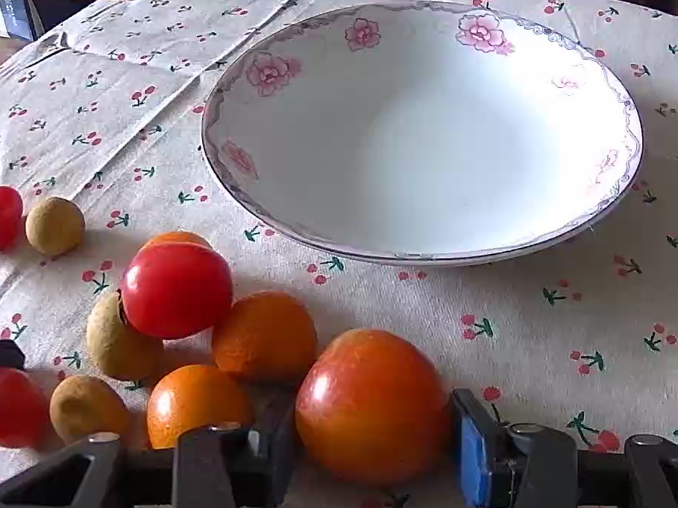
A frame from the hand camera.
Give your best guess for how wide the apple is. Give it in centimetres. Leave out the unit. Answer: 4.1
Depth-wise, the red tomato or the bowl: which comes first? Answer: red tomato
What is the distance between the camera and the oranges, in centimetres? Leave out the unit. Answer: 15.8
